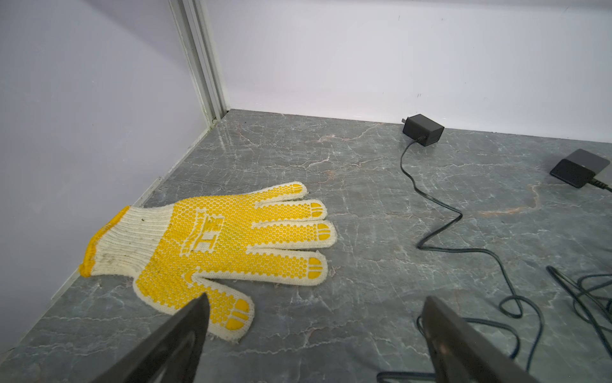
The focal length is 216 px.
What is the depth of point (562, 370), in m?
0.155
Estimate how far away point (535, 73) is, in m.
0.346
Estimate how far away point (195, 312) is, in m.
0.086
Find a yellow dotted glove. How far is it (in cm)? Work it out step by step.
Pixel: (219, 245)
Edge pixels: (199, 197), (221, 338)
Apparent size = √((221 - 199)² + (338 - 197)²) = 143 px
Real size ≈ 13.9 cm
Depth = focal length · real size / apparent size = 216 · 13.9 / 143 = 21.0 cm
